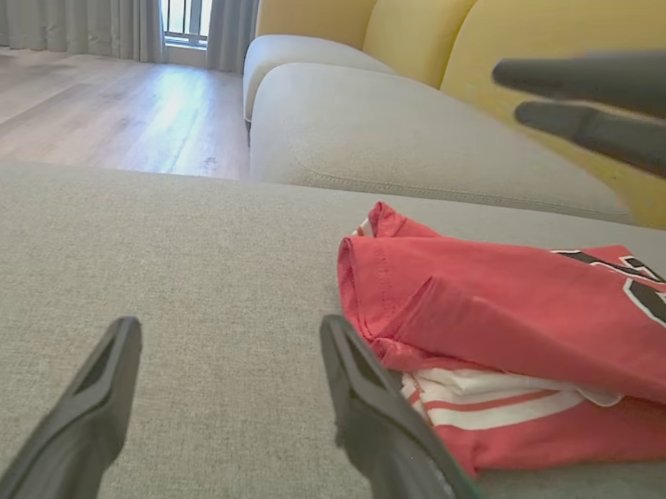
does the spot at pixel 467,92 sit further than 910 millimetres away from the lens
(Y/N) Y
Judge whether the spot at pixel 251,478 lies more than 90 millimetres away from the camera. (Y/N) Y
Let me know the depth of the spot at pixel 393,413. 76 millimetres
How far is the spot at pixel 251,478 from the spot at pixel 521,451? 113 millimetres
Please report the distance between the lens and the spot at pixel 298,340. 240 millimetres
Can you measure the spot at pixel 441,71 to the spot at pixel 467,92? 284 millimetres
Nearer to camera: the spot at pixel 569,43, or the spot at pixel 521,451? The spot at pixel 521,451
